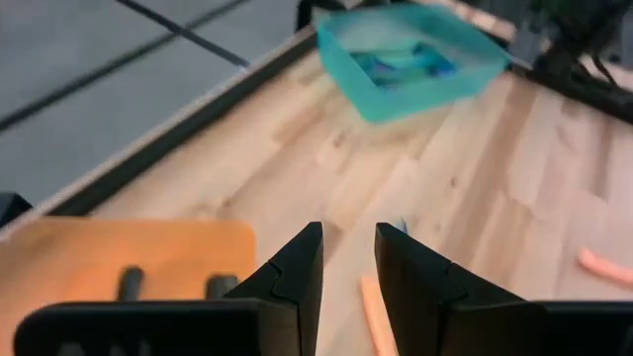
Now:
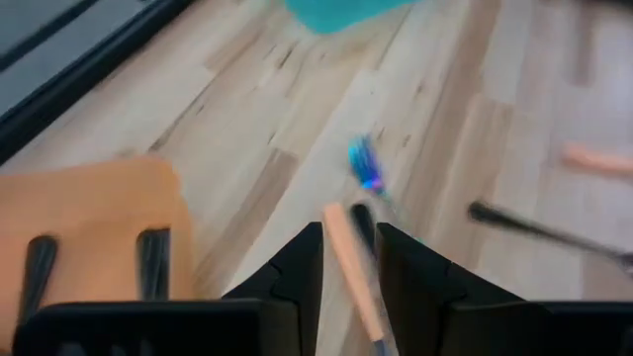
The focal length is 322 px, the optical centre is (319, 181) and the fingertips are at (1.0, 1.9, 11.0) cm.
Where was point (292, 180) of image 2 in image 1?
[337, 250]
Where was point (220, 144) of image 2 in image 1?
[280, 209]
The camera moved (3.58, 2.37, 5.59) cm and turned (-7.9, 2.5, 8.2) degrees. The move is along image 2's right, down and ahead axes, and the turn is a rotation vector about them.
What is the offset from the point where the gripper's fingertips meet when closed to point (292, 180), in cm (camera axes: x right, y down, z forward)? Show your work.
Match in image 1: (337, 250)
Lens distortion: small
Without the rotation = (337, 250) rotated by (7.9, -2.5, -8.2) degrees = (329, 202)
Parallax in x = 329 - 292 = 37 px
Pixels from centre = 329 - 319 = 10 px
Depth = (focal length * move right - pixels from centre * move ahead) / parallax = (322 * 3.58 - 10 * 5.59) / 37 = (1152.76 - 55.9) / 37 = 1096.86 / 37 = 29.6 cm
Right of the camera = (x - centre x) * depth / focal length = (292 - 319) * 29.6 / 322 = -2.5 cm
Down from the camera = (y - centre y) * depth / focal length = (180 - 181) * 29.6 / 322 = -0.1 cm
Offset = (right, down, depth) - fingertips = (-2.5, -0.1, 29.6) - (1.0, 1.9, 11.0) = (-3.5, -2.0, 18.6) cm
Between the fingers? no
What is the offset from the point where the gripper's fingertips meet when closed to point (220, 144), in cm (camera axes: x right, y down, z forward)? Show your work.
Match in image 1: (280, 209)
Lens distortion: small
Without the rotation = (280, 209) rotated by (7.9, -2.5, -8.2) degrees = (267, 171)
Parallax in x = 267 - 220 = 47 px
Pixels from centre = 267 - 319 = -52 px
Depth = (focal length * move right - pixels from centre * move ahead) / parallax = (322 * 3.58 - (-52) * 5.59) / 47 = (1152.76 - (-290.68)) / 47 = 1443.44 / 47 = 30.7 cm
Right of the camera = (x - centre x) * depth / focal length = (220 - 319) * 30.7 / 322 = -9.4 cm
Down from the camera = (y - centre y) * depth / focal length = (144 - 181) * 30.7 / 322 = -3.5 cm
Offset = (right, down, depth) - fingertips = (-9.4, -3.5, 30.7) - (1.0, 1.9, 11.0) = (-10.4, -5.4, 19.7) cm
Between the fingers? no
